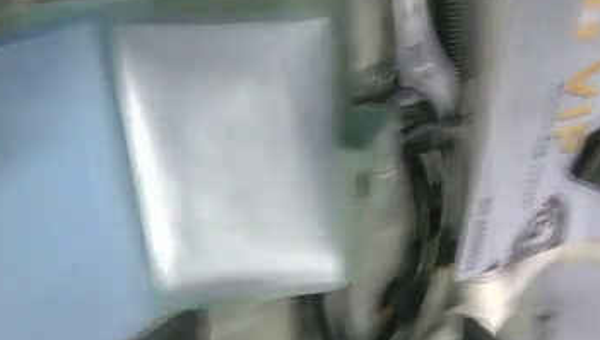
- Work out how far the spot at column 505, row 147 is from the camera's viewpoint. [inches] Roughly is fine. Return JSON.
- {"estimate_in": 7}
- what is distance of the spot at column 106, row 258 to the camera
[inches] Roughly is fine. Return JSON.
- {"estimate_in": 9}
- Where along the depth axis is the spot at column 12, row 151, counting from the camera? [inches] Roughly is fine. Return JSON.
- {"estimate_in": 7}
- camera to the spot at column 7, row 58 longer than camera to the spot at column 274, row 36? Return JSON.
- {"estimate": false}
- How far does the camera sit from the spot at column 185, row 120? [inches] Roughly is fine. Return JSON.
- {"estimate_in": 9}
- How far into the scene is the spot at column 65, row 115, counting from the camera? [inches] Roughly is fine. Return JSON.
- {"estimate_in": 8}
